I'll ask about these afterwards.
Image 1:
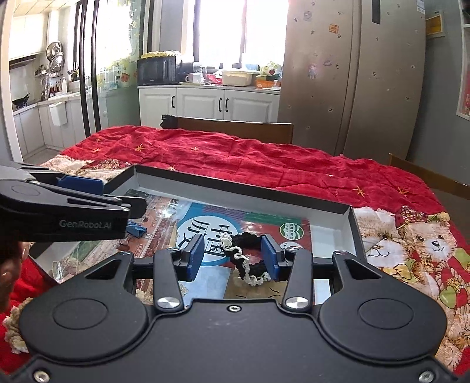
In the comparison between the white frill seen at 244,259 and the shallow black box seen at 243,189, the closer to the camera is the white frill.
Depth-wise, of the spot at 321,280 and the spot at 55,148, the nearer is the spot at 321,280.
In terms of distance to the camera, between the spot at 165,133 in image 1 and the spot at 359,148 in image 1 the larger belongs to the spot at 359,148 in image 1.
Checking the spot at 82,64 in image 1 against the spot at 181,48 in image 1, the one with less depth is the spot at 82,64 in image 1.
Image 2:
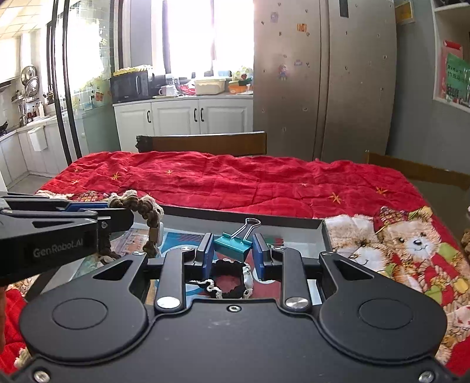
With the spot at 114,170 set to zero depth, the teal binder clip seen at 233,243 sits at -344 millimetres.
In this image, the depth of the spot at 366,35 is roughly 889 millimetres.
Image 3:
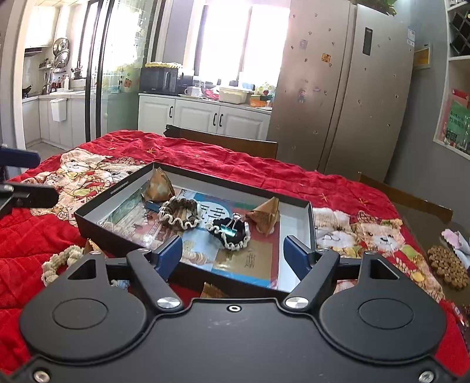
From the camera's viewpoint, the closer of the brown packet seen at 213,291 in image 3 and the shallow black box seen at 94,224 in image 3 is the brown packet.
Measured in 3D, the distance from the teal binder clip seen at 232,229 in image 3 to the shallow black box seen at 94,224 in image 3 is 194 millimetres.
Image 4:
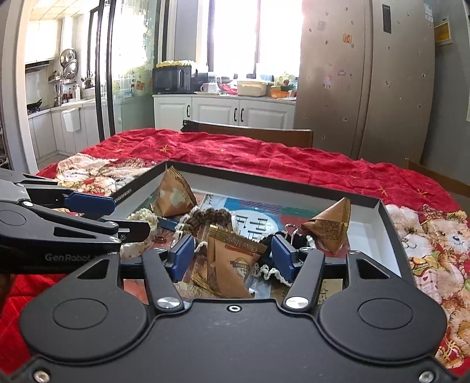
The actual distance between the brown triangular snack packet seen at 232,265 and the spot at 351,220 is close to 191 millimetres.
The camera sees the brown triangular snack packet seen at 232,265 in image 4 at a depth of 151 millimetres.
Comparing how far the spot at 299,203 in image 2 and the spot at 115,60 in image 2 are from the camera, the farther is the spot at 115,60 in image 2.
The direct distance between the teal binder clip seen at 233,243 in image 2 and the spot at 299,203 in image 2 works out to 252 millimetres.
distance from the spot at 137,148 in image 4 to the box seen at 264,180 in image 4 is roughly 332 millimetres
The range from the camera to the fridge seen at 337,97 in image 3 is 1207 millimetres.
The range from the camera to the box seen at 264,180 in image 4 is 290 millimetres.
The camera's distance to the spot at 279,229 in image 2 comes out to 279 millimetres.
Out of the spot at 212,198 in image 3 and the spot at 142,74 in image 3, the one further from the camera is the spot at 142,74 in image 3.
